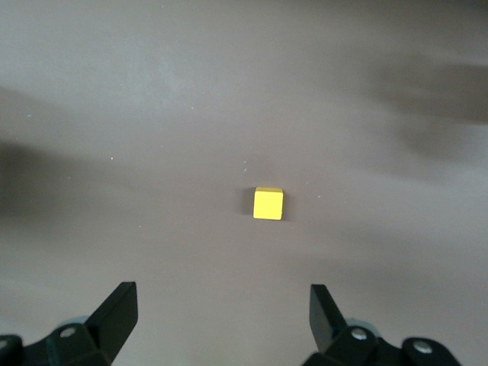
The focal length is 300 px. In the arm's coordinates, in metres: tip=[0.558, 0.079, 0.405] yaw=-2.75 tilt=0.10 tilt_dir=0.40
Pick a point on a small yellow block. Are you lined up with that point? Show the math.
Small yellow block: at (268, 198)
Spot straight below the gripper: (258, 193)
Offset right in the picture ~ 0.018 m
Offset up in the picture ~ -0.009 m
Picture right, in the arm's axes = (cos(yaw), sin(yaw)) = (cos(-2.75), sin(-2.75)) = (-0.924, -0.382)
Picture up, in the arm's axes = (-sin(yaw), cos(yaw)) = (0.382, -0.924)
Move = offset right * picture right + offset up * picture up = 0.018 * (-0.924, -0.382) + (-0.009) * (0.382, -0.924) = (-0.020, 0.001) m
Goal = tip + move = (0.558, 0.079) + (-0.020, 0.001) = (0.538, 0.080) m
Length of the move = sqrt((-0.020)**2 + 0.001**2) = 0.02002 m
Lined up (within 0.02 m)? 0.02002 >= 0.02, so no
